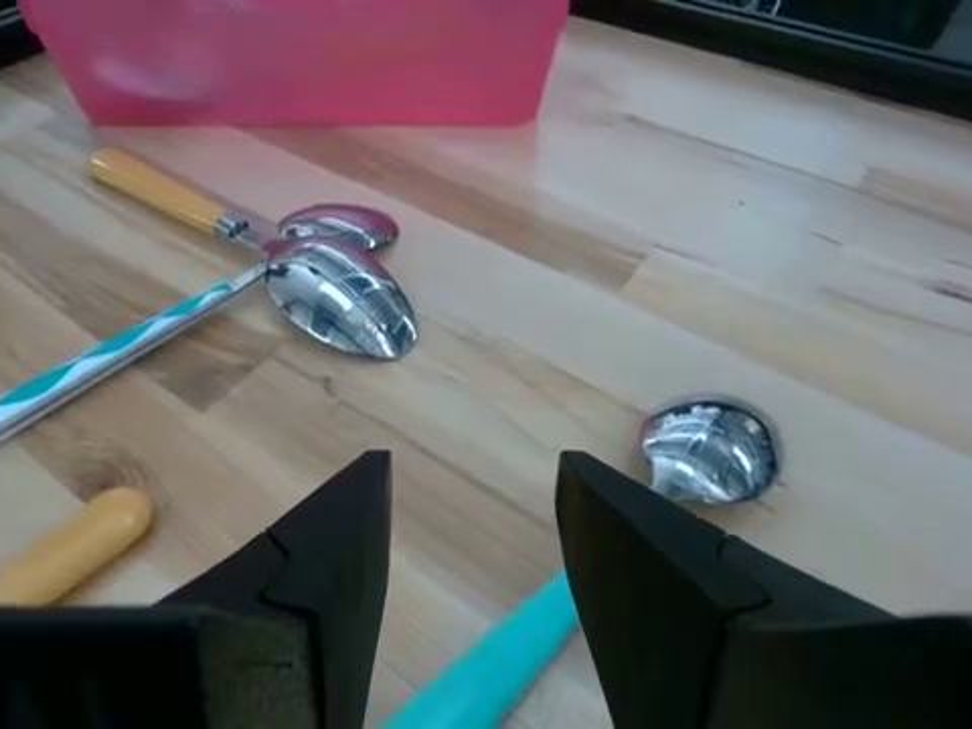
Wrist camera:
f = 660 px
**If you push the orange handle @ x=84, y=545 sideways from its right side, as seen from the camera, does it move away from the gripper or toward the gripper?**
away from the gripper

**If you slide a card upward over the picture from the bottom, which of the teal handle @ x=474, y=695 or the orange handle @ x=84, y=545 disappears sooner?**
the teal handle

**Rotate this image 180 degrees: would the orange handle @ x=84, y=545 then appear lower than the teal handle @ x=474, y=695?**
yes

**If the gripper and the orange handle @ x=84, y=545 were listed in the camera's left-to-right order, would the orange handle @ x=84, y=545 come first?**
yes

